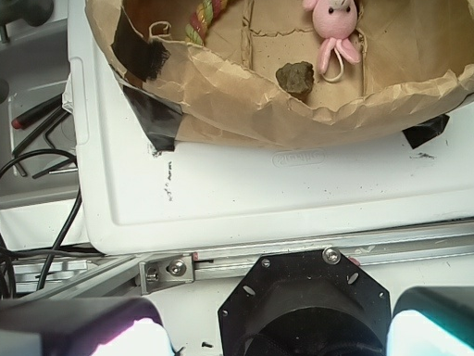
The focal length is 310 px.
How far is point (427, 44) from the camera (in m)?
0.265
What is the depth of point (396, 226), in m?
0.281
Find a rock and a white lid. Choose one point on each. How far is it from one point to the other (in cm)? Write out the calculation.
Rock: pixel (293, 78), depth ≈ 26.6 cm
White lid: pixel (292, 187), depth ≈ 28.2 cm
Difference in the image plane ≈ 9.5 cm
Depth difference = 28.2 − 26.6 = 1.6 cm
Straight-line distance = √(difference in the image plane² + depth difference²) = √(9.5² + 1.6²) = 9.6 cm
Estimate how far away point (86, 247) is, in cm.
30.2
